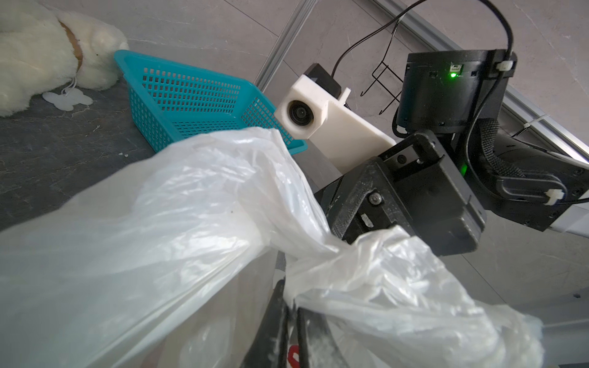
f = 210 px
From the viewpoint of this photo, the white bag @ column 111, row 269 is 5 cm away.
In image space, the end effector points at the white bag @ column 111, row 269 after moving up.
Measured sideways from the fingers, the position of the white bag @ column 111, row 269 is 5 cm to the left.
